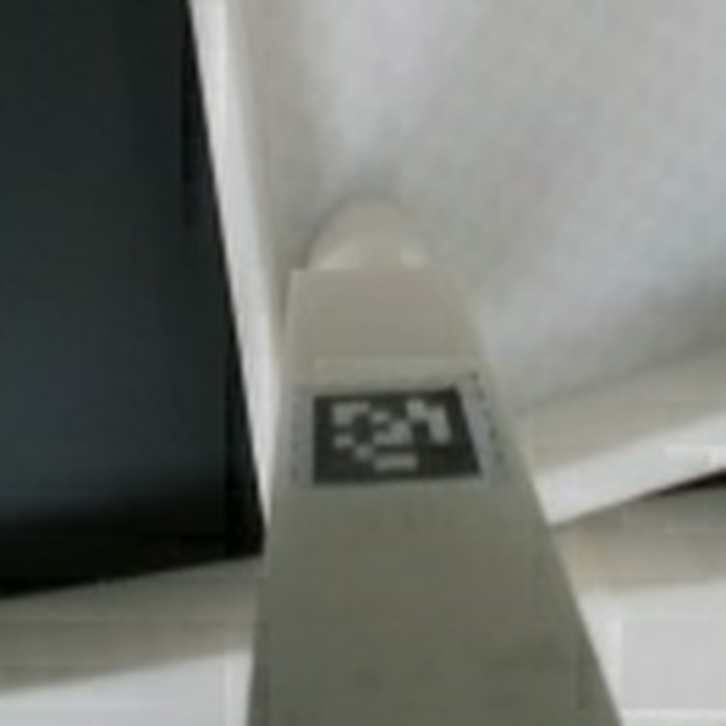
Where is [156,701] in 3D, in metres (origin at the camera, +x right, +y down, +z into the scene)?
(-0.045, 0.041, 0.187)

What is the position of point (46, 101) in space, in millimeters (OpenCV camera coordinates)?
(-71, -33, 196)

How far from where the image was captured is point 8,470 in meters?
0.21

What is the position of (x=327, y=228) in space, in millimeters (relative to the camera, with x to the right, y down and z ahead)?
(-8, -17, 194)

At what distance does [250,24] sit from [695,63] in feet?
0.32

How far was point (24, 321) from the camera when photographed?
0.20 metres

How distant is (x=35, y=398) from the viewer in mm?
207

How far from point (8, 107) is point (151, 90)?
0.03m

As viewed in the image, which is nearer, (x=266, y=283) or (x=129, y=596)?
(x=266, y=283)

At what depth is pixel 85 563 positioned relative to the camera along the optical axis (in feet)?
0.70

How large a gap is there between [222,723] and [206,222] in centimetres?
6.4

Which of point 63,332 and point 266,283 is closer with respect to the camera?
point 266,283

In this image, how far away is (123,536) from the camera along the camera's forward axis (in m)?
0.21

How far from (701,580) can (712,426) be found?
19mm

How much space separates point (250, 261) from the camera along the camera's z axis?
0.582ft

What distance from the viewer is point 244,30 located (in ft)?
0.62

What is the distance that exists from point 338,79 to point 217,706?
8.1 centimetres

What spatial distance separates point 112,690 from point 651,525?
0.12m

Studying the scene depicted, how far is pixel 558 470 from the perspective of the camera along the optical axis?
0.594ft

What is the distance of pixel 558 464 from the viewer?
7.17 inches

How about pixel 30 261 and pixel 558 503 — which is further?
pixel 30 261
